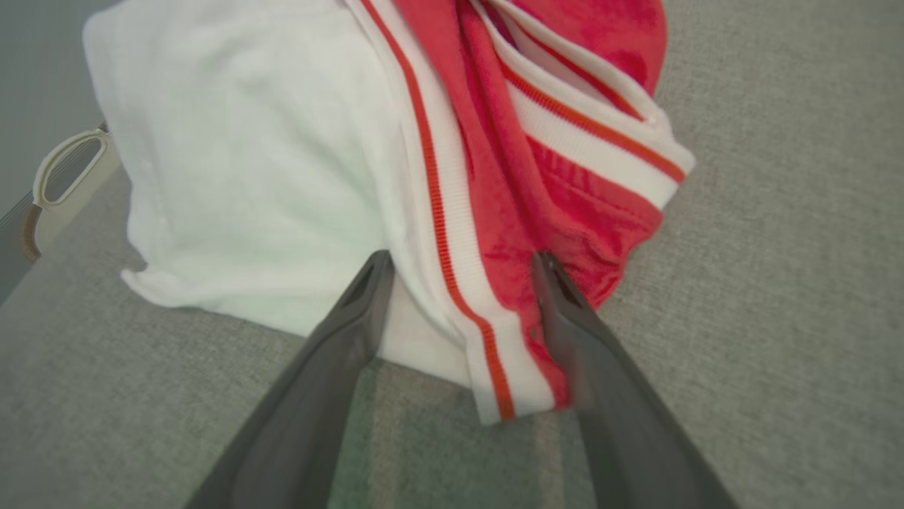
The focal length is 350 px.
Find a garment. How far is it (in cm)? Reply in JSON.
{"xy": [340, 129], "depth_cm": 9.9}
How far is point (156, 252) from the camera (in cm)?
11.4
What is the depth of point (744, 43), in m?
0.13
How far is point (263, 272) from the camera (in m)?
0.11
